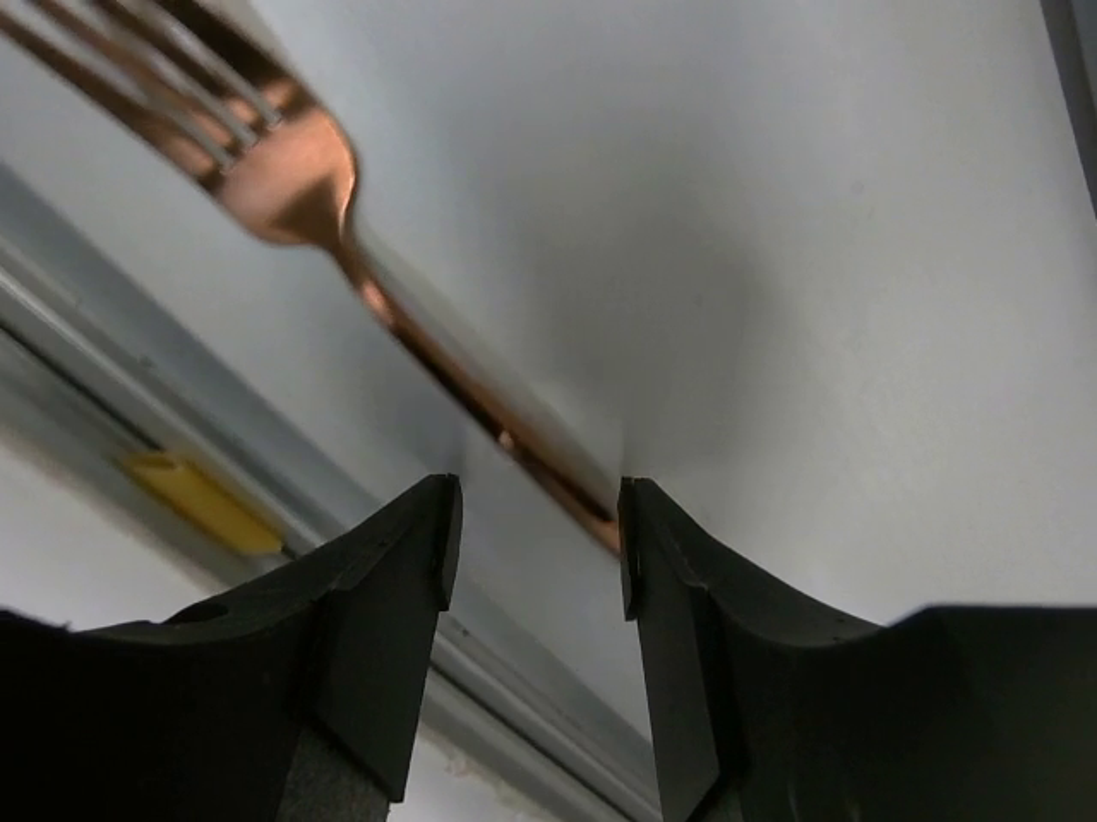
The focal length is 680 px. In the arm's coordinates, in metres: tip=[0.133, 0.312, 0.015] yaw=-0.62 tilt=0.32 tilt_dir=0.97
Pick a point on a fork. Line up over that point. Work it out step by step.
Fork: pixel (290, 163)
Going straight down, the gripper lands at: (538, 482)
Error right in the picture ≈ -0.041 m
Error up in the picture ≈ 0.070 m
Picture right, in the arm's axes = (cos(yaw), sin(yaw)) = (cos(-0.62), sin(-0.62)) = (0.814, -0.581)
Picture up, in the arm's axes = (-sin(yaw), cos(yaw)) = (0.581, 0.814)
Move = error right × picture right + error up × picture up = -0.041 × (0.814, -0.581) + 0.070 × (0.581, 0.814) = (0.007, 0.081) m
New position = tip + move = (0.133, 0.312) + (0.007, 0.081) = (0.140, 0.393) m
Distance to move = √(0.007² + 0.081²) = 0.081 m
Lined up before the move (within 0.02 m)? 0.081 ≥ 0.02, so no
